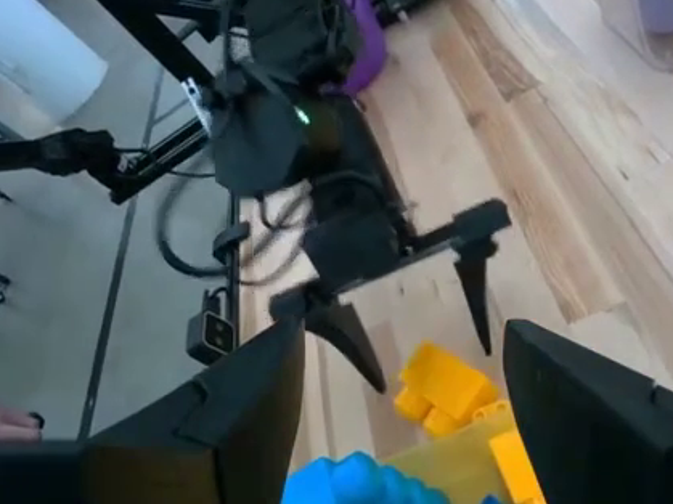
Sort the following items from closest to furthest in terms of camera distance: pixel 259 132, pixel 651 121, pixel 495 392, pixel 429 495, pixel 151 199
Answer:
pixel 259 132 < pixel 429 495 < pixel 495 392 < pixel 651 121 < pixel 151 199

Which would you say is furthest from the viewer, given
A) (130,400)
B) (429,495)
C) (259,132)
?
(130,400)

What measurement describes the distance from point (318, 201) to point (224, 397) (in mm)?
275

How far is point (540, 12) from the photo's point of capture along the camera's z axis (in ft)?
1.947

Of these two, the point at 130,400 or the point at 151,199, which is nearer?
the point at 130,400

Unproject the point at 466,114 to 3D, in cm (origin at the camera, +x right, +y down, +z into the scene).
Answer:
(14.4, -15.2, 57.3)

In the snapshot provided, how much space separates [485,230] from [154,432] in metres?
0.288

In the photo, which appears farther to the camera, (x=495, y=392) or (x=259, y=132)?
(x=495, y=392)

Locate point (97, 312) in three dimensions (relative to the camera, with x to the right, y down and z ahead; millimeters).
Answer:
(-1152, 291, 2570)

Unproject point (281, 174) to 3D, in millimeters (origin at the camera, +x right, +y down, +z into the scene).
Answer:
(-30, -44, 298)

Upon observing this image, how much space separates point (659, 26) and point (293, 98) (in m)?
0.369

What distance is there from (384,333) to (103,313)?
236.3 cm

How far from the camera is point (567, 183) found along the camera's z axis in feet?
1.482

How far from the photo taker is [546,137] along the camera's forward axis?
0.493 metres

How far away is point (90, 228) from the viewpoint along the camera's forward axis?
3145mm

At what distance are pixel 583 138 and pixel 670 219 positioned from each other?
117 millimetres

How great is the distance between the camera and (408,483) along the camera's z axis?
1.058 ft

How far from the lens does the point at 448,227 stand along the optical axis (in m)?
0.343

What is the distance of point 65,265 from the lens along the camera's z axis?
3.057 meters

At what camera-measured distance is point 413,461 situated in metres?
0.340

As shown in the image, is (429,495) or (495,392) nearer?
(429,495)

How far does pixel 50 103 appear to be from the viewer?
164.47 inches

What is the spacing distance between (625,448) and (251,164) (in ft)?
0.870
